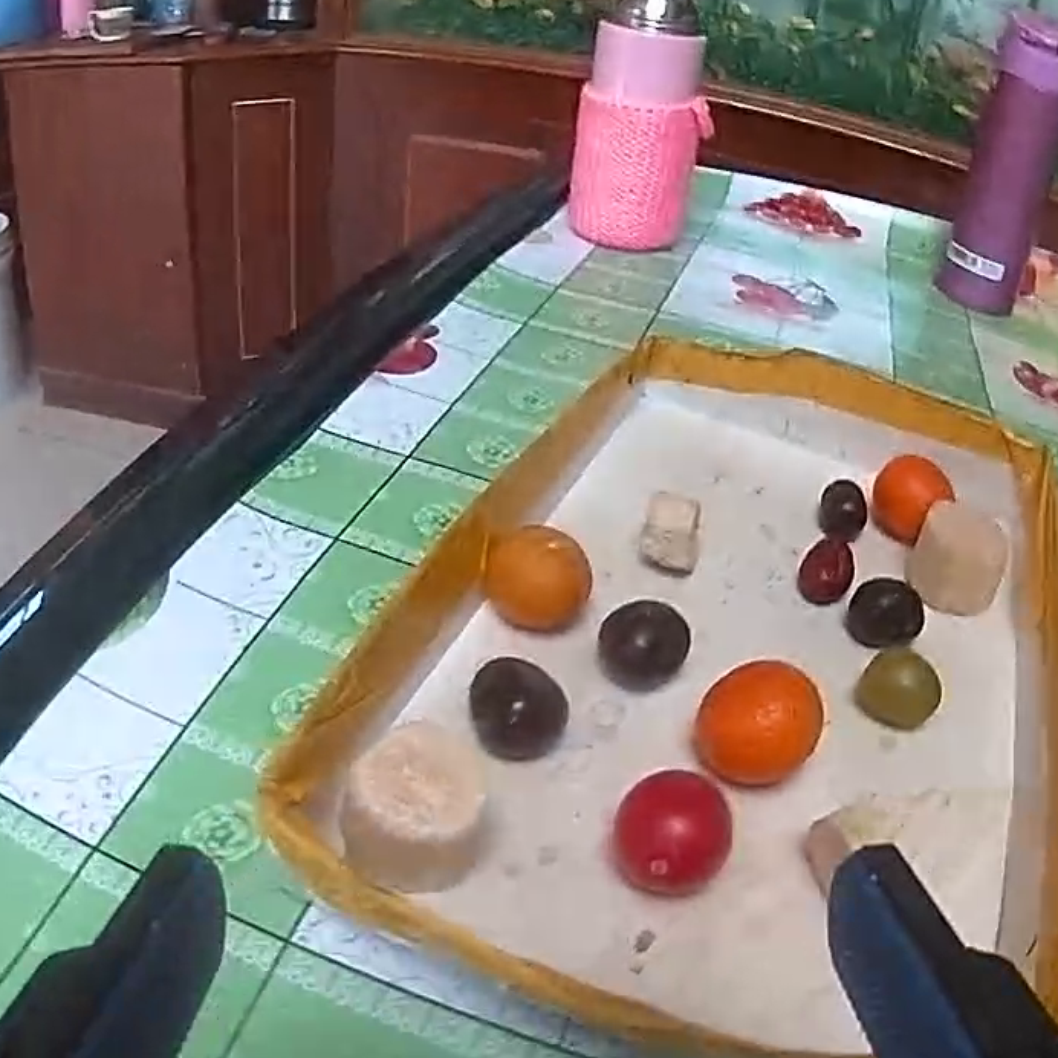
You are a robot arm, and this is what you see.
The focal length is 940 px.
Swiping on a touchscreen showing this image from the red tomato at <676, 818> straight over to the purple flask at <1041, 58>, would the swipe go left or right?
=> right
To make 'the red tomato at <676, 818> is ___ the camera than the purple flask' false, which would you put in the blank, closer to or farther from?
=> farther from
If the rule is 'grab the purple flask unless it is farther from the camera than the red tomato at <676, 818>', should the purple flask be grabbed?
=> no
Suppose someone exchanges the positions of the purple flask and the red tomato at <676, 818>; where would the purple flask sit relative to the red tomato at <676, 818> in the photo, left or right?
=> left
